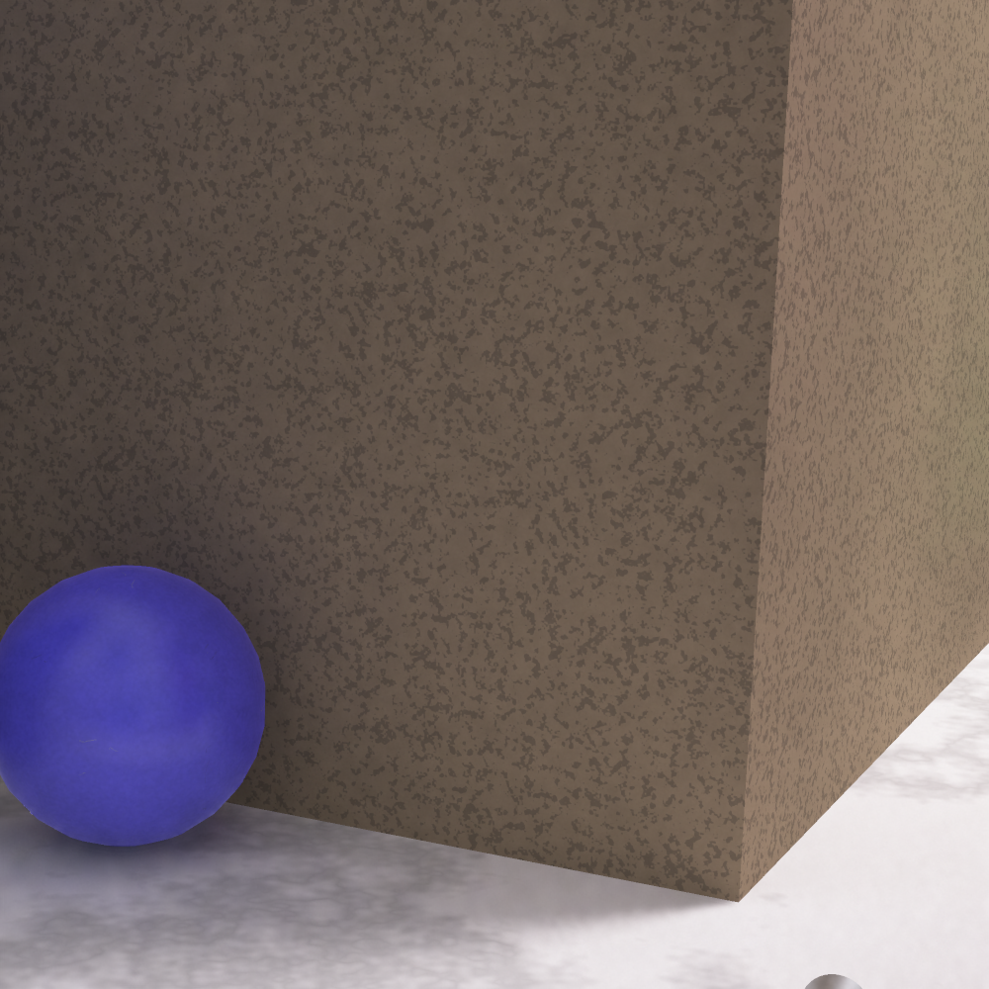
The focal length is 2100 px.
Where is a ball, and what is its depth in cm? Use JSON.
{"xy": [128, 705], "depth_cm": 30.2}
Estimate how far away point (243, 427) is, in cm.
33.3
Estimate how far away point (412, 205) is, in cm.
31.4
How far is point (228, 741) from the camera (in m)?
0.31
